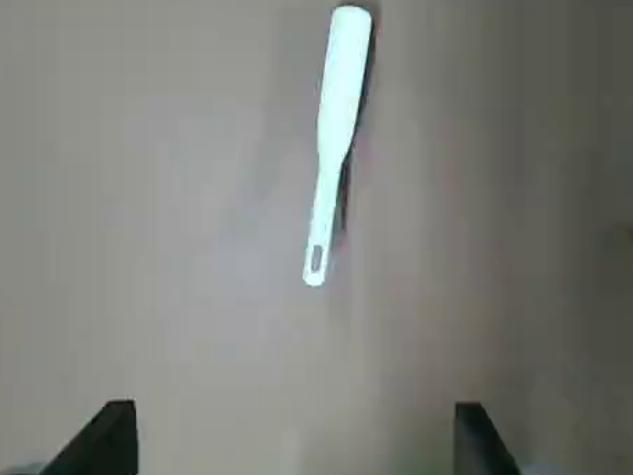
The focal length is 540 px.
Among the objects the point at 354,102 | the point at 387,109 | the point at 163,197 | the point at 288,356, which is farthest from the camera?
the point at 288,356

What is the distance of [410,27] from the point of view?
0.561m

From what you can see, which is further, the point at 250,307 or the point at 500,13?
the point at 250,307

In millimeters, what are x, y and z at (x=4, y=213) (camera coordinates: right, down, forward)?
(-370, -29, 643)

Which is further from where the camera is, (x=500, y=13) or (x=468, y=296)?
(x=468, y=296)

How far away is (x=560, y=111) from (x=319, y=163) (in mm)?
266

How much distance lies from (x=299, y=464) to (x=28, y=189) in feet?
1.587

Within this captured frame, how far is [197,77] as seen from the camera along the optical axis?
587 millimetres

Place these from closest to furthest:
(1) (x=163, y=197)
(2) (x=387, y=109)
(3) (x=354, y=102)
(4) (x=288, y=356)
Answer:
(3) (x=354, y=102), (2) (x=387, y=109), (1) (x=163, y=197), (4) (x=288, y=356)

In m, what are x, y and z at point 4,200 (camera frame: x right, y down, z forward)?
(-0.368, -0.044, 0.639)

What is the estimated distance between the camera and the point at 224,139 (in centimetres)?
60.4

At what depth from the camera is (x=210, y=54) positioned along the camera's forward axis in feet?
1.902

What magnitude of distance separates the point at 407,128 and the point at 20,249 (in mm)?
482

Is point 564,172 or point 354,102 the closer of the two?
point 354,102

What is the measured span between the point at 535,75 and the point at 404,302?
29.1 cm

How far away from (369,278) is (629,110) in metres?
0.338

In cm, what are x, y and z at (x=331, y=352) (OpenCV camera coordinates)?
(1.8, 14.2, 66.8)

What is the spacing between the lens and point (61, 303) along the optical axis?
0.672 meters

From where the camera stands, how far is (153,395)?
0.700 metres

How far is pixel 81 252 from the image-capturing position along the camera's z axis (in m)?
0.651

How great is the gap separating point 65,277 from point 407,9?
0.503 meters

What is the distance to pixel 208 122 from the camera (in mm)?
600

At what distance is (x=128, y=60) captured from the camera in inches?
23.09
